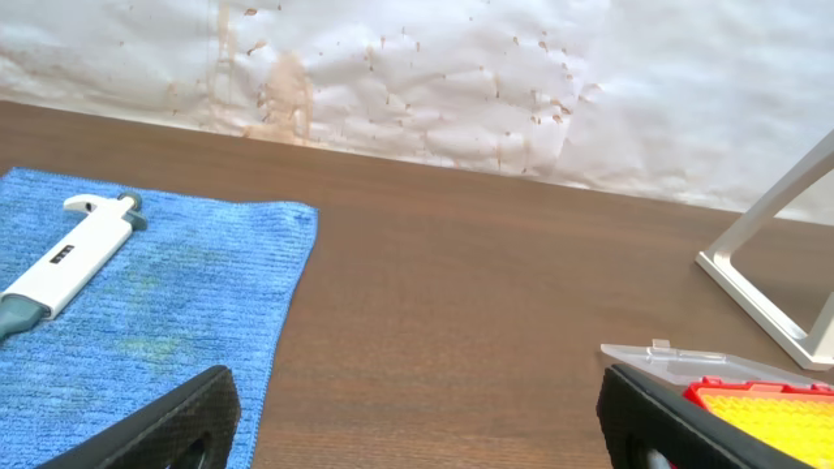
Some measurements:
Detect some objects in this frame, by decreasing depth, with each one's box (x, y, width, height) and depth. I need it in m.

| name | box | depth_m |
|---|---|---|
| white metal stand | [696, 130, 138, 240] | 0.371 |
| clear plastic lid | [601, 339, 225, 48] | 0.345 |
| blue towel | [0, 169, 317, 299] | 0.334 |

